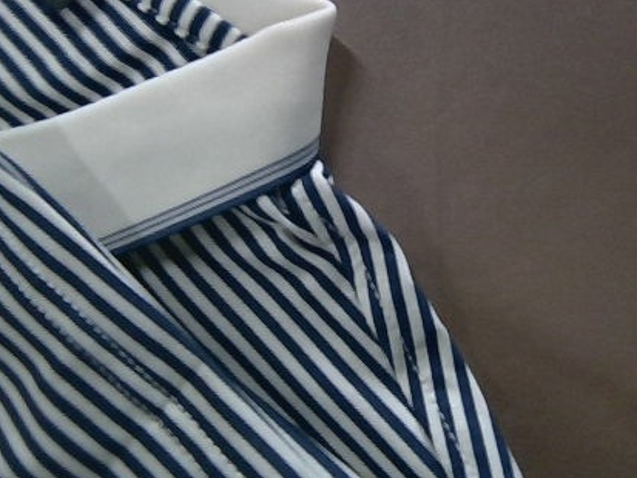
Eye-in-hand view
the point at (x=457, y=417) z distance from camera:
0.172 m
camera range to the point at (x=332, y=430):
0.179 m
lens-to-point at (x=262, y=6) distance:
0.186 m
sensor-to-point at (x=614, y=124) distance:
0.180 m
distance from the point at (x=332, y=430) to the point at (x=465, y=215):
0.064 m
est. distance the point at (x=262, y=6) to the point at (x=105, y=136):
0.054 m
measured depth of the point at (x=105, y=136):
0.191 m
